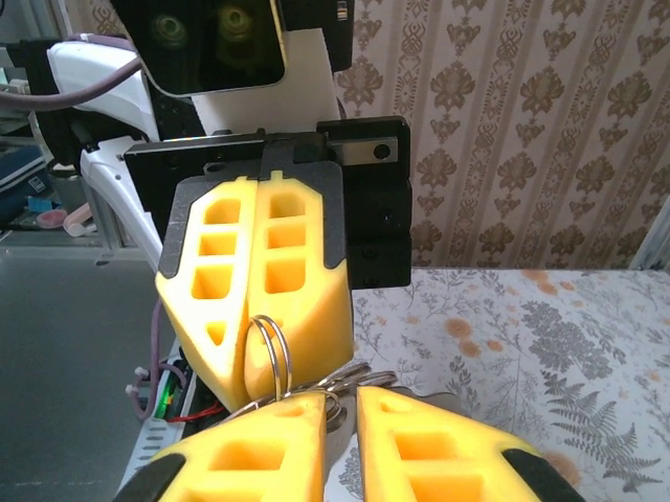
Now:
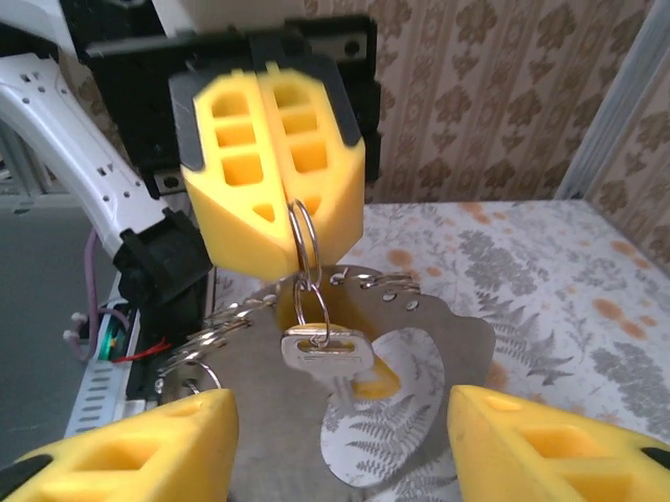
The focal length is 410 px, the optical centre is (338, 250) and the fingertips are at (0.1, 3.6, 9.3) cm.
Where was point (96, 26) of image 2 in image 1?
[178, 123]
